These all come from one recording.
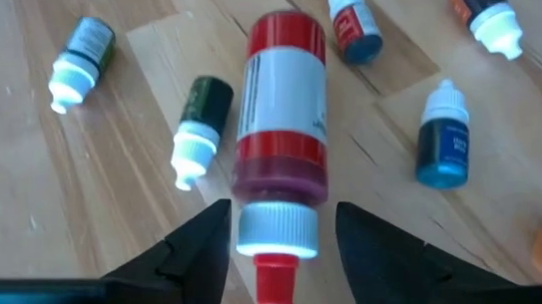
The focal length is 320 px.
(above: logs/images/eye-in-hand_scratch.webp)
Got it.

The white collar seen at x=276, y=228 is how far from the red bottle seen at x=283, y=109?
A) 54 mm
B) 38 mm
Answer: B) 38 mm
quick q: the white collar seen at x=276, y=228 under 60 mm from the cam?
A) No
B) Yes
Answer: A) No
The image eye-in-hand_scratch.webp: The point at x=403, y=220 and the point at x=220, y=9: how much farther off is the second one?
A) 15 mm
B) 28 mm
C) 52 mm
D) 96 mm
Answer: C) 52 mm
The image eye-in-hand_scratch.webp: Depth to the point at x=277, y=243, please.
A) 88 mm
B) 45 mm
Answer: A) 88 mm
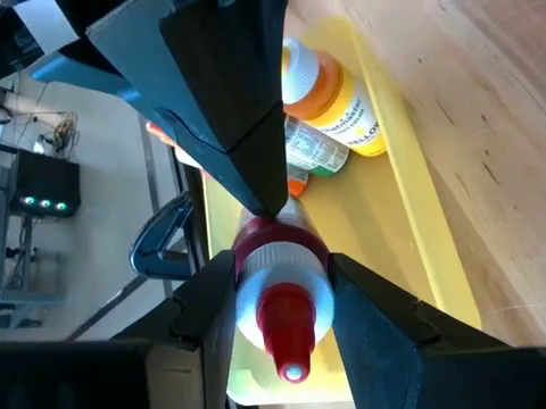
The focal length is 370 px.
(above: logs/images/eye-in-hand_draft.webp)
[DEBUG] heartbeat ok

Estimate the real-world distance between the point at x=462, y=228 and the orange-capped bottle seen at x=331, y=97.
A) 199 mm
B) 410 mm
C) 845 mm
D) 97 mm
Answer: D) 97 mm
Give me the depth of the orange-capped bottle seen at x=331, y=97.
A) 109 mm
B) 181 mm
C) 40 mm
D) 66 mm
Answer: B) 181 mm
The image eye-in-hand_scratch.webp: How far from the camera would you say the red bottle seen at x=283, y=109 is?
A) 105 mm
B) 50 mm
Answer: A) 105 mm
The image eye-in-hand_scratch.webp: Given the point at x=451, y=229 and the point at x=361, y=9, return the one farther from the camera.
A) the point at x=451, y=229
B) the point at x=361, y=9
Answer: B) the point at x=361, y=9
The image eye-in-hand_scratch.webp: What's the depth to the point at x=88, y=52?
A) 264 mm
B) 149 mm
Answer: B) 149 mm
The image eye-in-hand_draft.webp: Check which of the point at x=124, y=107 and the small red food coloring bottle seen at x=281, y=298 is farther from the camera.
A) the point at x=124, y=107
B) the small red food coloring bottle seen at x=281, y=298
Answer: A) the point at x=124, y=107
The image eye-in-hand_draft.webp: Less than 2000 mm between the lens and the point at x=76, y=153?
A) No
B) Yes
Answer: A) No
